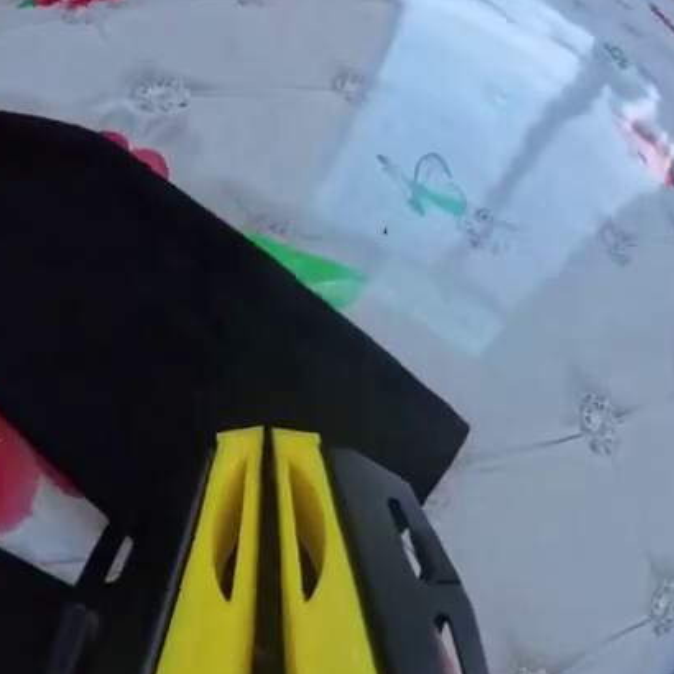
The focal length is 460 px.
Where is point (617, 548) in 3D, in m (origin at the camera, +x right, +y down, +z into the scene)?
(0.176, 0.114, 0.237)

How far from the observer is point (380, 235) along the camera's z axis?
260mm

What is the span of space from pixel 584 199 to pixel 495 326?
0.17 m

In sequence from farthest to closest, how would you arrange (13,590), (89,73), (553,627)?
(89,73)
(553,627)
(13,590)

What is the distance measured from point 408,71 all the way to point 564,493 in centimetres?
30.9

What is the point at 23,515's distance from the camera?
6.07 inches

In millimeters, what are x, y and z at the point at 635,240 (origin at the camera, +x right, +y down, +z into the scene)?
(245, -88, 346)

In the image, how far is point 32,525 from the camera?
154 millimetres

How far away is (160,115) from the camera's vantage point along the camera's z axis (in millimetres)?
256

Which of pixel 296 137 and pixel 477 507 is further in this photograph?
pixel 296 137

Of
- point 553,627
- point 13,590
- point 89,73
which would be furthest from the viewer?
point 89,73

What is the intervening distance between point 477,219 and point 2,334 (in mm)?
273

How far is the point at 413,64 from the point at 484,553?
0.34 metres

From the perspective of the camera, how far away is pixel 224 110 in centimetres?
26.9

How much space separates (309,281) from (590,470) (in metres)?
0.19

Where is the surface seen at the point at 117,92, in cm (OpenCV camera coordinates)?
(-12.8, -16.2, 25.7)

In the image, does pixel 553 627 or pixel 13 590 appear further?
pixel 553 627

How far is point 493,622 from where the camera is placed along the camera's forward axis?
197 millimetres

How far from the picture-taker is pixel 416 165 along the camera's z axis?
0.29 meters

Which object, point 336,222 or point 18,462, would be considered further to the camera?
point 336,222

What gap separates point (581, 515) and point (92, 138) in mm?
341

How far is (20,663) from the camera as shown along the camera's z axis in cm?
12.7

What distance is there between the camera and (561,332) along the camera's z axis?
0.907 ft
